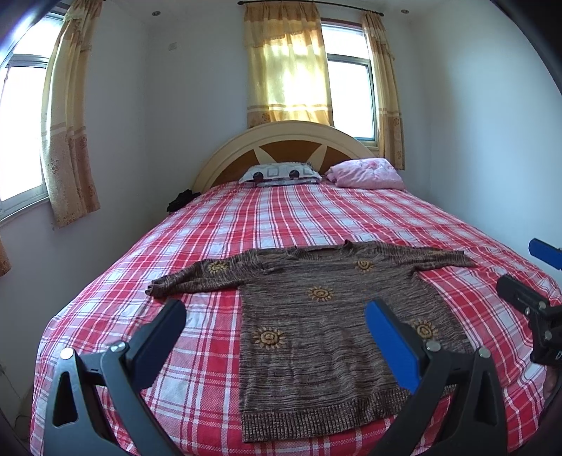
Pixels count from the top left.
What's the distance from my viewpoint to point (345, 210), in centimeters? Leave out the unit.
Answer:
94.3
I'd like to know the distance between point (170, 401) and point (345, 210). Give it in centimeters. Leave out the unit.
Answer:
94.1
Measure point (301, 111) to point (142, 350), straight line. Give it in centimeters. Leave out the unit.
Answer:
205.1
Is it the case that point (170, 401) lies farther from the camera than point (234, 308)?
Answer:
Nope
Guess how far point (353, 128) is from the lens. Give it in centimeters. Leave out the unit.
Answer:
182.7
